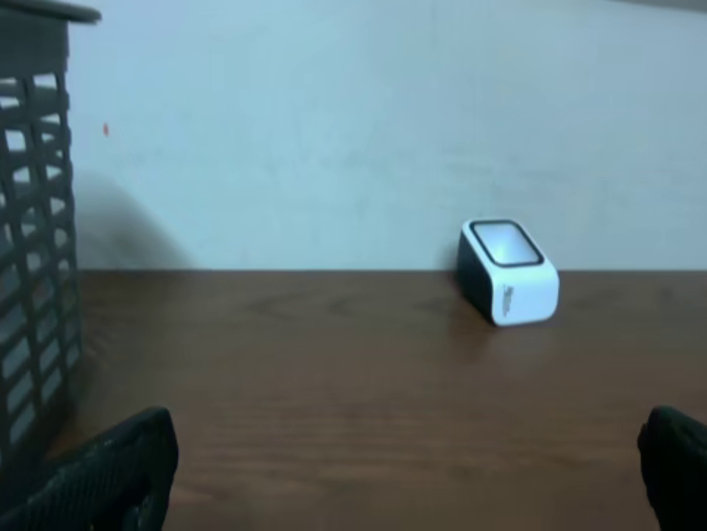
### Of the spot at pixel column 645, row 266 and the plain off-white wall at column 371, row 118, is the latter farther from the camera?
No

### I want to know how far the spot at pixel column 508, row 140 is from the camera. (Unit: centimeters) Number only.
59.5

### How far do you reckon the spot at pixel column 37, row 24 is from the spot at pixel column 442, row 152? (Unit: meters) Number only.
0.424

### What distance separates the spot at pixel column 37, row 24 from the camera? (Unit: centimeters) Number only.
28.6

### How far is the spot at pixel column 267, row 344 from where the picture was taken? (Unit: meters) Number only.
0.488

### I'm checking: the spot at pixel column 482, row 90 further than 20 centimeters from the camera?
Yes

